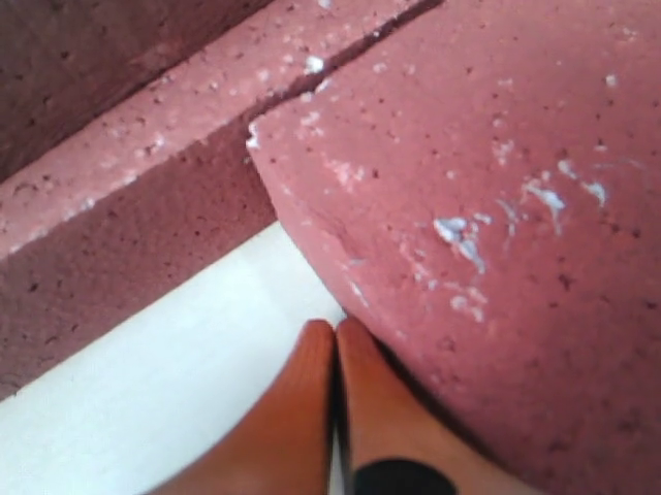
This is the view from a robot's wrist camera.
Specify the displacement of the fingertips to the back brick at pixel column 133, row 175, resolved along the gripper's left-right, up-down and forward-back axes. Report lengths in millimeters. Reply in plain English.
The fingertips need to go 40 millimetres to the left, 45 millimetres up and 3 millimetres back.

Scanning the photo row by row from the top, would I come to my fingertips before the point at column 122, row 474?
Yes.

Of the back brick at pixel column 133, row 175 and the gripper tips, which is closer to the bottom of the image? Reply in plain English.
The gripper tips are nearer the bottom of the image than the back brick at pixel column 133, row 175.

